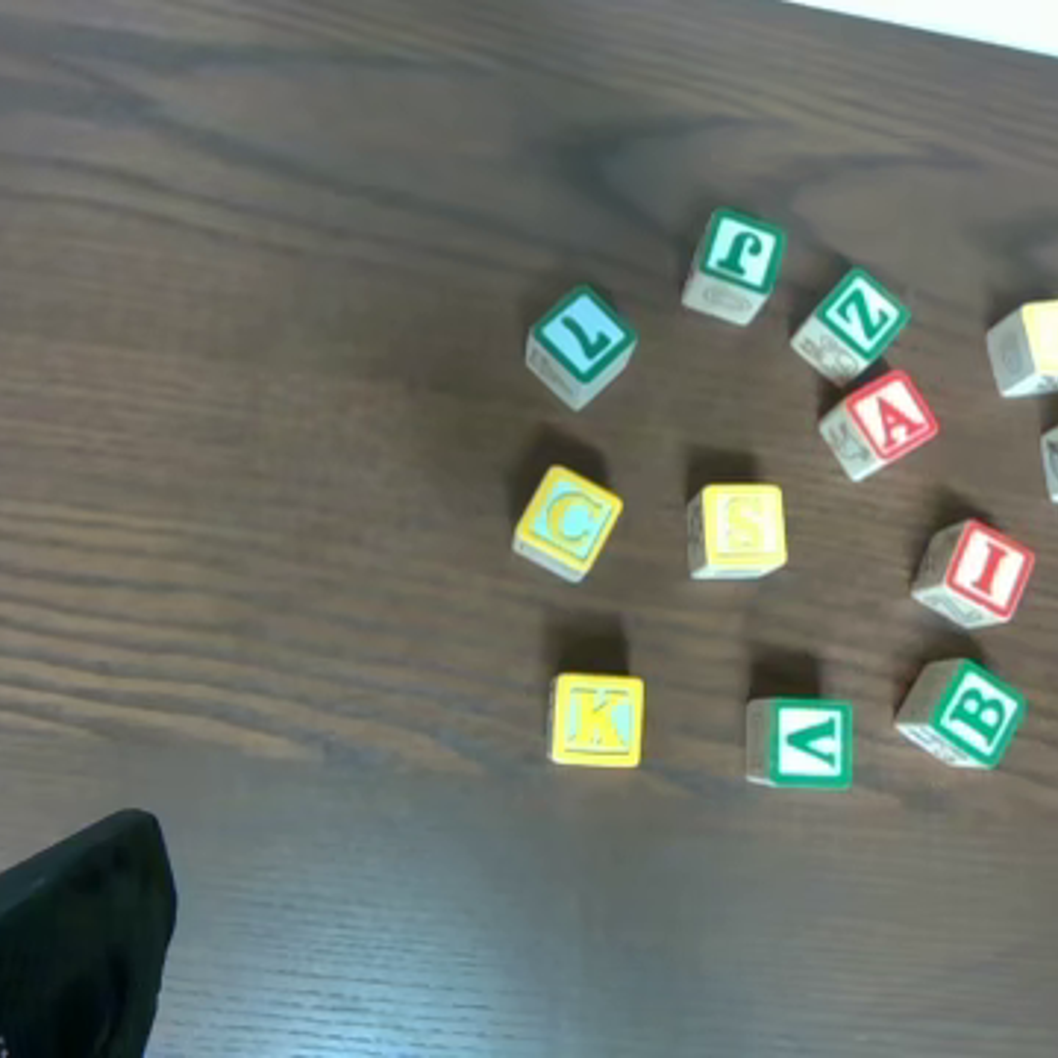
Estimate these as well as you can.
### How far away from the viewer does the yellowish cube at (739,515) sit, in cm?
35 cm or so.

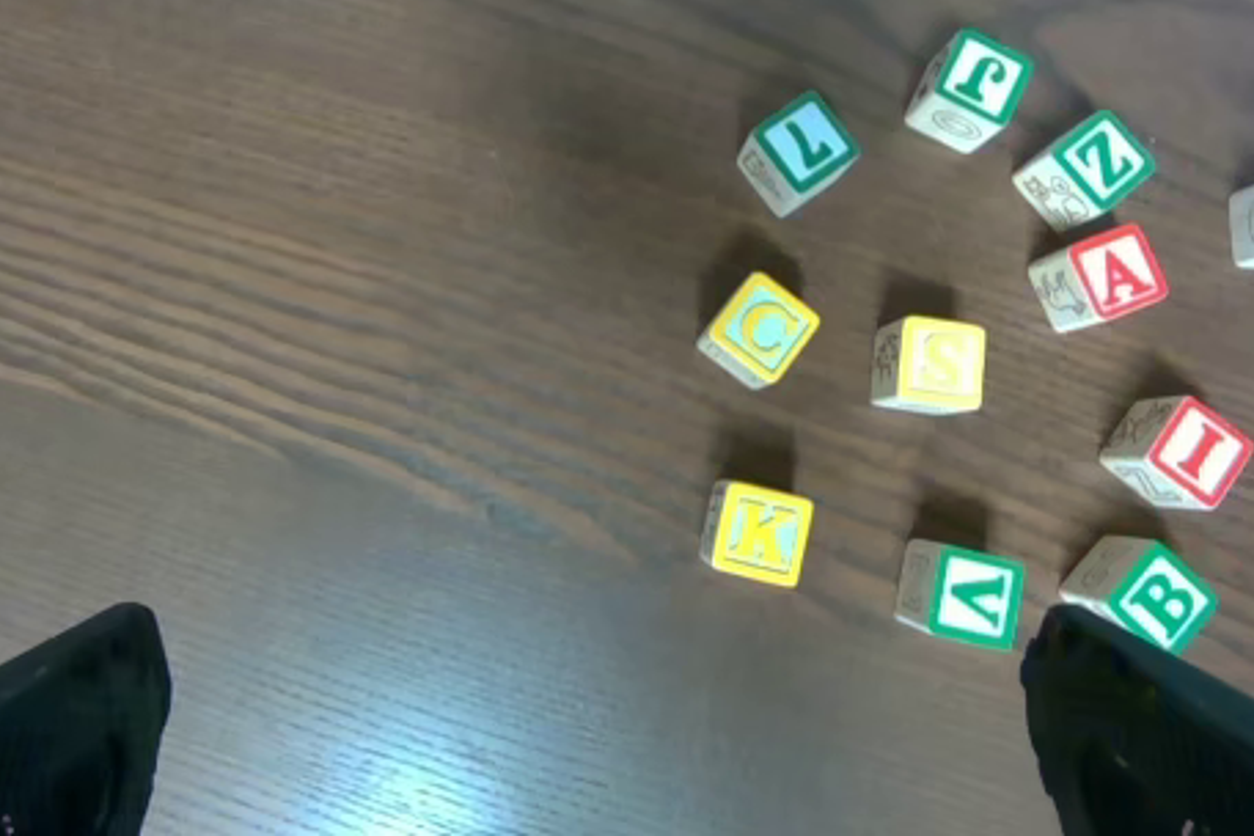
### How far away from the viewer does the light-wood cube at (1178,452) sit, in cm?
31 cm or so.

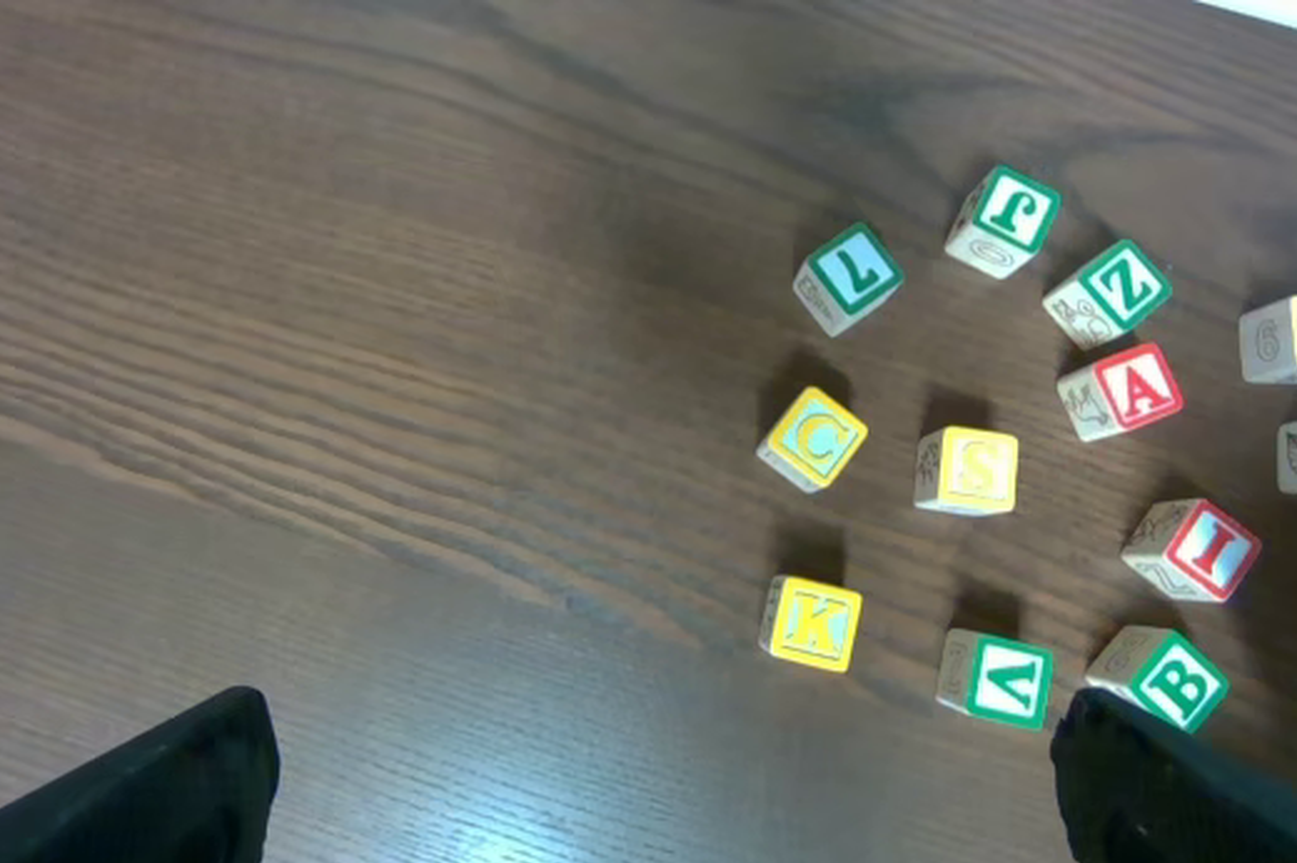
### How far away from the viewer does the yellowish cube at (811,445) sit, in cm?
31 cm or so.

